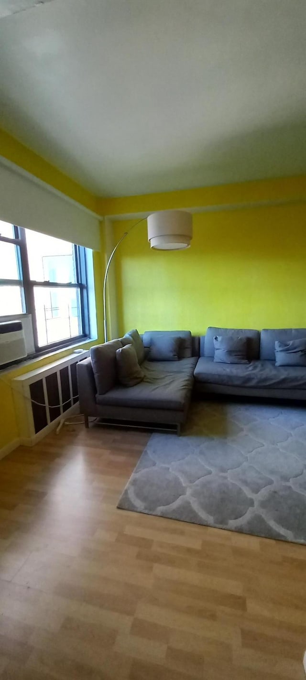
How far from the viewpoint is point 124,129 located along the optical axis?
2229 millimetres

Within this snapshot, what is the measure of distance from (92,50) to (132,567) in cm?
268

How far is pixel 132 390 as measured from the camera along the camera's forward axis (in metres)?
2.65

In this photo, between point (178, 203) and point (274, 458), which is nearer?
point (274, 458)

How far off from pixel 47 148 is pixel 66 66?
3.18 feet

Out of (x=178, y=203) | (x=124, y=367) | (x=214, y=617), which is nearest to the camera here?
(x=214, y=617)

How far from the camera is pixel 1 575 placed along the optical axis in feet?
4.45

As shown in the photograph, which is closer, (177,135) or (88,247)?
(177,135)

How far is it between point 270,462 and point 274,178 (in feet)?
10.1

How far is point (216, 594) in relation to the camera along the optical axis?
1248 mm

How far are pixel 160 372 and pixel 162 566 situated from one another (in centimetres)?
202

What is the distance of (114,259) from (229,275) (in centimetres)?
165

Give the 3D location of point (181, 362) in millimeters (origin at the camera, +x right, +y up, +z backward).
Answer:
(360, -291, -3541)

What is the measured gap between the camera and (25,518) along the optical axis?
5.56ft

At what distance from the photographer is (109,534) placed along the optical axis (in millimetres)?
1553

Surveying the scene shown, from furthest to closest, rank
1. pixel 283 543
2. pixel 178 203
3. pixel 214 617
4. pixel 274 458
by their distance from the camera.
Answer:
pixel 178 203
pixel 274 458
pixel 283 543
pixel 214 617

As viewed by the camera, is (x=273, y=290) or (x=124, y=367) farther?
(x=273, y=290)

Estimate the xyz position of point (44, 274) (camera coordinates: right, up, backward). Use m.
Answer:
(-1.17, 0.72, -3.03)

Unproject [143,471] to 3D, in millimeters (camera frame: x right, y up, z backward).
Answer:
(-69, -981, -2078)

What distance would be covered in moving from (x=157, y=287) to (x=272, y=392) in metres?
2.05

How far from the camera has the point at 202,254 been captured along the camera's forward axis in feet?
12.5

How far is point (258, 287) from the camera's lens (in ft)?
12.1

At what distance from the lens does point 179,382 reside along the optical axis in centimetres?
283
